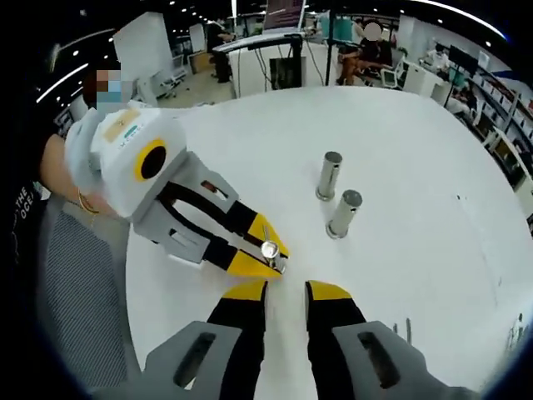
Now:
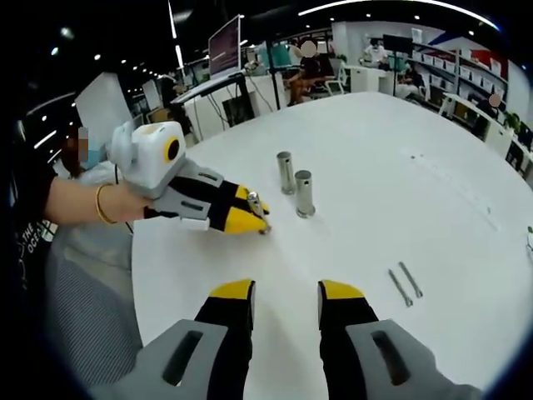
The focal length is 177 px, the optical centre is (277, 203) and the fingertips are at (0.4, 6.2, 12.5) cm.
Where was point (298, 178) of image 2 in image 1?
[346, 201]
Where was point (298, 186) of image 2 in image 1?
[341, 206]
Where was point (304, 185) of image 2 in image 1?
[349, 211]
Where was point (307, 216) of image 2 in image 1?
[337, 237]
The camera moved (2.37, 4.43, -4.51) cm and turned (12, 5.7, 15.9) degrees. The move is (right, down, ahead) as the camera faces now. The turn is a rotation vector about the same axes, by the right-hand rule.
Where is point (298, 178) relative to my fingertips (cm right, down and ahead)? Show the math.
Same point in image 1: (346, 201)
Lens distortion: small
With the camera's turn undone = (346, 201) rotated by (-12, -5.7, -15.9) degrees = (329, 221)
Disparity in y = 221 − 178 = 43 px
Pixels from centre = 221 − 203 = 18 px
Depth = (focal length × move down − pixels from centre × move ahead) ÷ disparity = (177 × 4.43 − 18 × (-4.51)) ÷ 43 = (784.11 − (-81.18)) ÷ 43 = 865.29 ÷ 43 = 20.1 cm
Right of the camera = (x − centre x) × depth ÷ focal length = (298 − 277) × 20.1 ÷ 177 = 2.4 cm
Down from the camera = (y − centre y) × depth ÷ focal length = (178 − 203) × 20.1 ÷ 177 = -2.8 cm
Offset = (right, down, depth) − fingertips = (2.4, -2.8, 20.1) − (0.4, 6.2, 12.5) = (2.0, -9.0, 7.6) cm
Is that point where the fingertips would close? no
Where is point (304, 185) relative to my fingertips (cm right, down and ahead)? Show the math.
Same point in image 1: (349, 211)
Lens distortion: small
With the camera's turn undone = (349, 211) rotated by (-12, -5.7, -15.9) degrees = (335, 230)
Disparity in y = 230 − 185 = 45 px
Pixels from centre = 230 − 203 = 27 px
Depth = (focal length × move down − pixels from centre × move ahead) ÷ disparity = (177 × 4.43 − 27 × (-4.51)) ÷ 45 = (784.11 − (-121.77)) ÷ 45 = 905.88 ÷ 45 = 20.1 cm
Right of the camera = (x − centre x) × depth ÷ focal length = (304 − 277) × 20.1 ÷ 177 = 3.1 cm
Down from the camera = (y − centre y) × depth ÷ focal length = (185 − 203) × 20.1 ÷ 177 = -2.0 cm
Offset = (right, down, depth) − fingertips = (3.1, -2.0, 20.1) − (0.4, 6.2, 12.5) = (2.7, -8.2, 7.6) cm
Is that point where the fingertips would close? no
